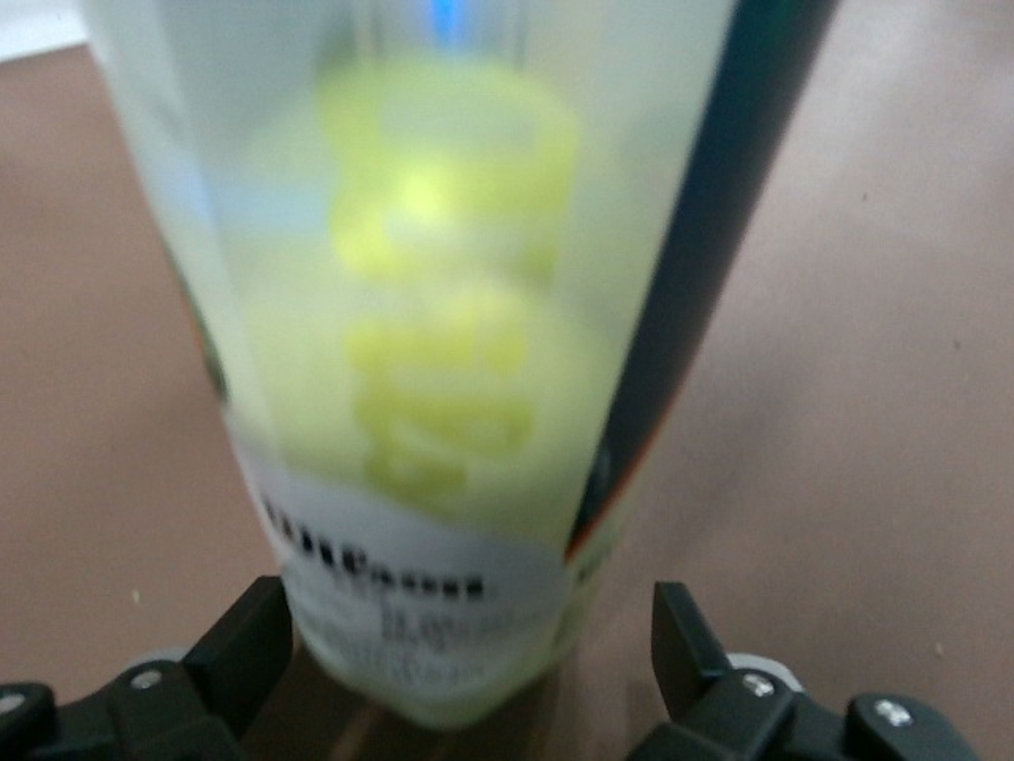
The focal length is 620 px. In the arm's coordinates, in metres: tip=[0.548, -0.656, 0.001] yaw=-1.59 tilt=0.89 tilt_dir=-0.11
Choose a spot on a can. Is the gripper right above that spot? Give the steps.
Can: at (461, 601)
Where the gripper would land: (472, 629)
Error right in the picture ≈ -0.004 m
Error up in the picture ≈ -0.027 m, ignoring height (the point only appears above the landing spot because of the viewpoint)
Picture right, in the arm's axes = (cos(yaw), sin(yaw)) = (cos(-1.59), sin(-1.59)) = (-0.019, -1.000)
Picture up, in the arm's axes = (-sin(yaw), cos(yaw)) = (1.000, -0.019)
Move = error right × picture right + error up × picture up = -0.004 × (-0.019, -1.000) + (-0.027) × (1.000, -0.019) = (-0.027, 0.005) m
New position = tip + move = (0.548, -0.656) + (-0.027, 0.005) = (0.521, -0.651) m
Length of the move = √((-0.027)² + 0.005²) = 0.027 m
Lined up (within 0.02 m)? 0.027 ≥ 0.02, so no
